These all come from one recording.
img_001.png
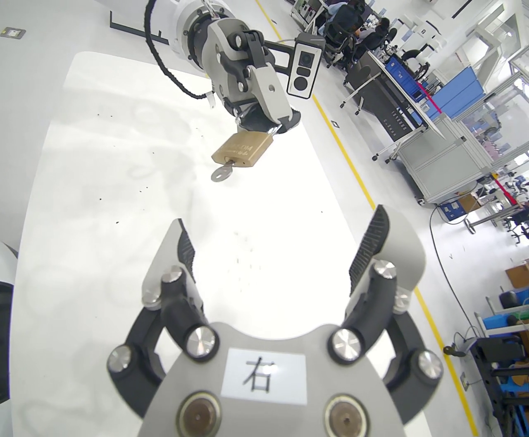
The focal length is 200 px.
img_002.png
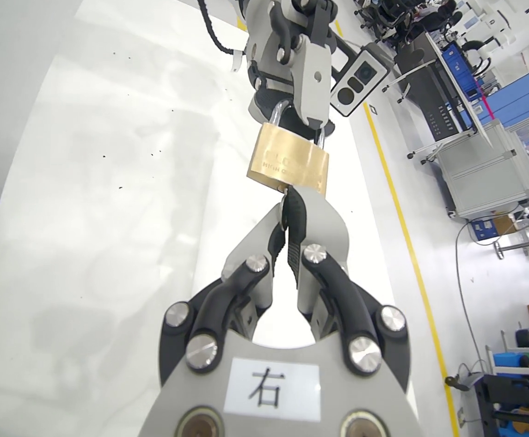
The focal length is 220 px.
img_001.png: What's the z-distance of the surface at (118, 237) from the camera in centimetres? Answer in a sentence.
From where the picture was taken, the surface at (118, 237) is about 27.3 cm away.
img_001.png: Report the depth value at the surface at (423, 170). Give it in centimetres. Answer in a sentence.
The surface at (423, 170) appears at a camera distance of 264.2 cm.
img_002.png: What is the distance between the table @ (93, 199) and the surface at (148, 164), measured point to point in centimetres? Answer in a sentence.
The actual distance between the table @ (93, 199) and the surface at (148, 164) is close to 8.0 cm.
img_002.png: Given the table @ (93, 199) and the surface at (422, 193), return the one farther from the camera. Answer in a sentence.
Of the table @ (93, 199) and the surface at (422, 193), the one sitting further away is the surface at (422, 193).
